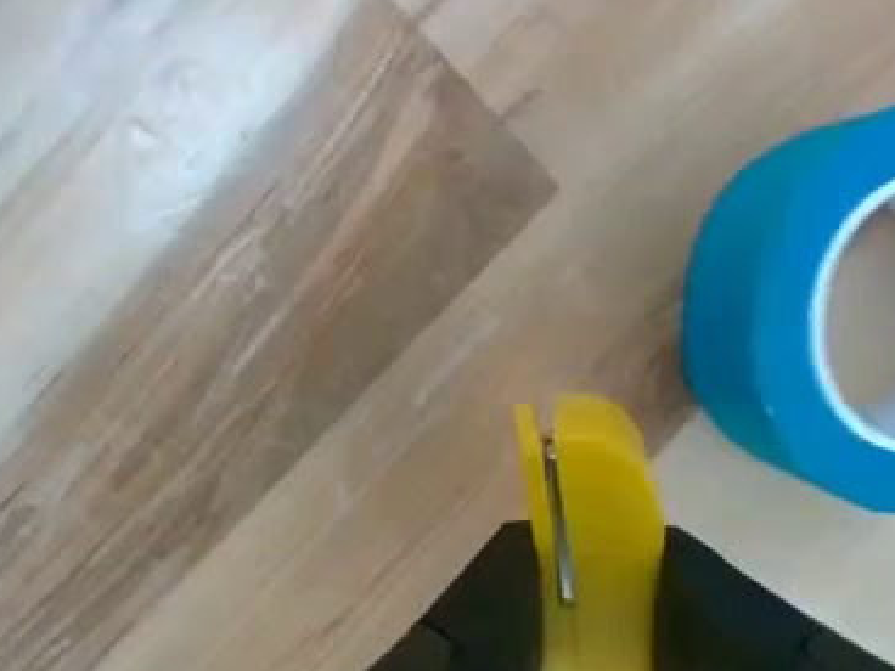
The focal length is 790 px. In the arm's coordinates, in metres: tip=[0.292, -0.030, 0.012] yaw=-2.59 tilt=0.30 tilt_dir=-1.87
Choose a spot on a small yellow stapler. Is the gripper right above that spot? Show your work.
Small yellow stapler: at (587, 540)
Spot straight below the gripper: (605, 558)
Gap right in the picture ≈ -0.007 m
Gap up in the picture ≈ 0.006 m
Picture right, in the arm's axes = (cos(yaw), sin(yaw)) = (cos(-2.59), sin(-2.59)) = (-0.852, -0.524)
Picture up, in the arm's axes = (-sin(yaw), cos(yaw)) = (0.524, -0.852)
Move = gap right × picture right + gap up × picture up = -0.007 × (-0.852, -0.524) + 0.006 × (0.524, -0.852) = (0.009, -0.001) m
Goal = tip + move = (0.292, -0.030) + (0.009, -0.001) = (0.301, -0.031) m
Distance to move = √(0.009² + (-0.001)²) = 0.009 m
Lined up (within 0.02 m)? 0.009 < 0.02, so yes
